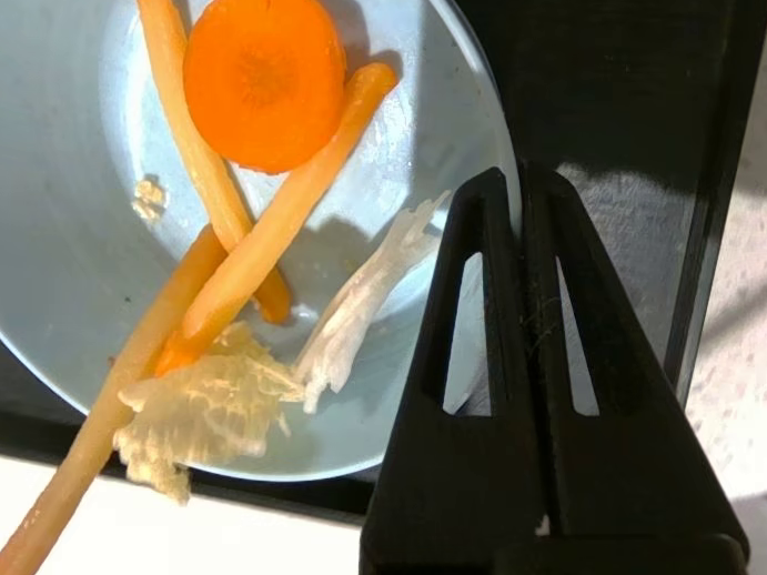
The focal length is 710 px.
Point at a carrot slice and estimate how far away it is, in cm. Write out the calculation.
Pixel: (263, 73)
Edge pixels: (186, 51), (345, 97)
Apparent size = √((345 - 186)² + (97 - 51)²) = 166 px
Physical size ≈ 3.5 cm
Distance from the camera = focal length × physical size / apparent size = 710 × 3.5 / 166 = 15.0 cm
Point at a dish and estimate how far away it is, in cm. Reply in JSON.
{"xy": [21, 150], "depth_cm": 15.9}
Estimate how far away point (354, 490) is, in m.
0.22
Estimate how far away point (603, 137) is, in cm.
16.3
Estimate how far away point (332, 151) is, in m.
0.15
